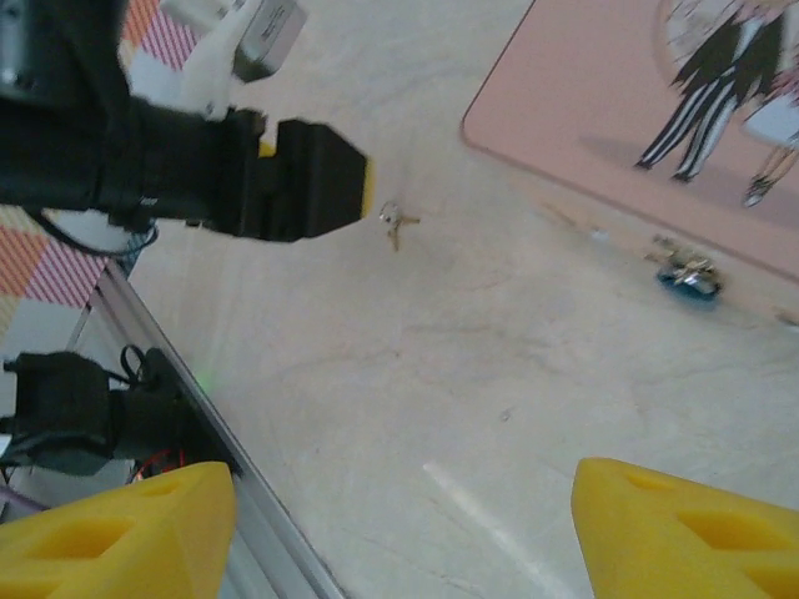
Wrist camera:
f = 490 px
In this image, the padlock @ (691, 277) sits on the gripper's right.
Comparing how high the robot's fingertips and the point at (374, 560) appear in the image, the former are higher.
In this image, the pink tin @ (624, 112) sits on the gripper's right.
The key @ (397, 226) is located 29.3 cm from the end effector's fingertips.
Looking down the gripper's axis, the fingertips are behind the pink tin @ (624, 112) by 14.2 cm.
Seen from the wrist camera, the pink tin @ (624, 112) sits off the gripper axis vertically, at 5.4 cm up.
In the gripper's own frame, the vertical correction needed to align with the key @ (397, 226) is 4.1 cm down.
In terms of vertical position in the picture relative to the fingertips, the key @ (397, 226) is further up.
